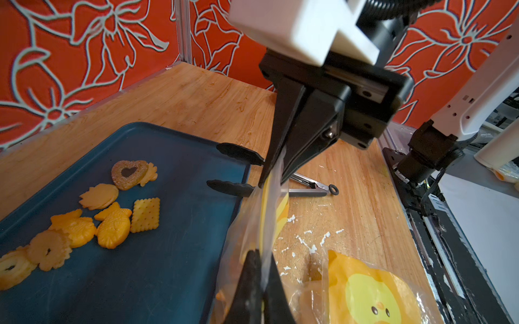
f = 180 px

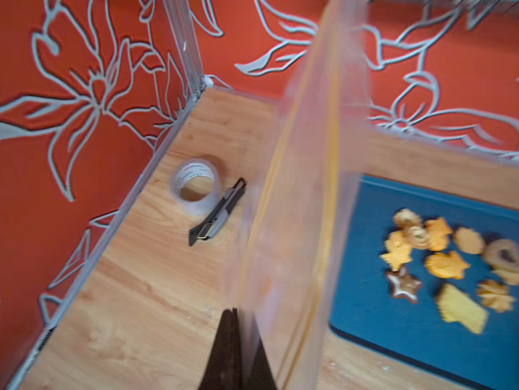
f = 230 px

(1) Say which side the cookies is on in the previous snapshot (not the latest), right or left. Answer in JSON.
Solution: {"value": "left"}
